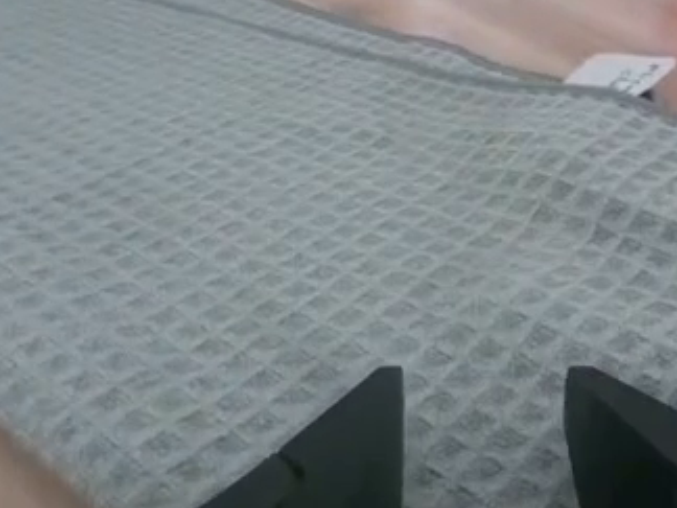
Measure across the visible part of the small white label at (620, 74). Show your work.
True span ≈ 3.0 cm
Opposite edges: (576, 71), (663, 77)
Apparent span = sqrt((663 - 576)^2 + (77 - 71)^2) = 87 px
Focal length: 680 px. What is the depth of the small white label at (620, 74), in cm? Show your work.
Distance from the camera = focal length * true span / apparent span = 680 * 3.0 / 87 = 23.4 cm
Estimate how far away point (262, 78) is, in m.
0.239
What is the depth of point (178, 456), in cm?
11.8
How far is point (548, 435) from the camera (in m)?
0.121
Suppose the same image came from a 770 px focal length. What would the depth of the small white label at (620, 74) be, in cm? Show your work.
Distance from the camera = focal length * true span / apparent span = 770 * 3.0 / 87 = 26.6 cm
